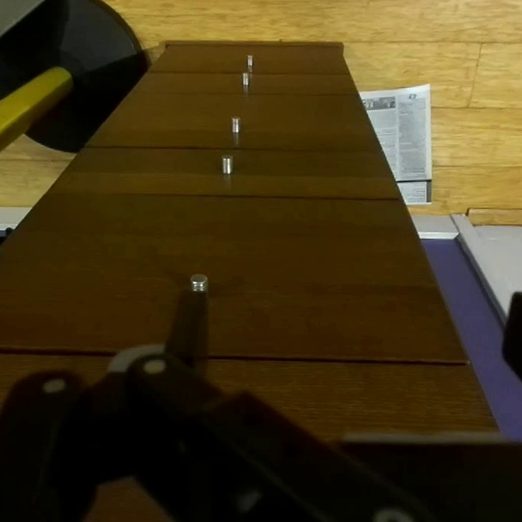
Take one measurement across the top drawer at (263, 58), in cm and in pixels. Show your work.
Real size ≈ 34.7 cm
Edges: (160, 57), (343, 59)
Size in pixels = √((343 - 160)² + (59 - 57)²) = 183 px
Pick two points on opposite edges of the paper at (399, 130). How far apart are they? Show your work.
Real size ≈ 27.5 cm
Edges: (395, 89), (408, 204)
Size in pixels = √((408 - 395)² + (204 - 89)²) = 116 px
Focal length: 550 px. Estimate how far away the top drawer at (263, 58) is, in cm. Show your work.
Depth = focal length × real size / size in pixels = 550 × 34.7 / 183 = 104.3 cm
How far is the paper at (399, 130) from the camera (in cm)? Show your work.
Depth = focal length × real size / size in pixels = 550 × 27.5 / 116 = 130.4 cm
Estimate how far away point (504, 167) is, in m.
1.293
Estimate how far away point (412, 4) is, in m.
1.120
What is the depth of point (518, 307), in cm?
15.3
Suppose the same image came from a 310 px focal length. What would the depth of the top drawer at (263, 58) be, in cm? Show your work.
Depth = focal length × real size / size in pixels = 310 × 34.7 / 183 = 58.8 cm
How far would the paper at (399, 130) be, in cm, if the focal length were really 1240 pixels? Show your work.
Depth = focal length × real size / size in pixels = 1240 × 27.5 / 116 = 294.0 cm
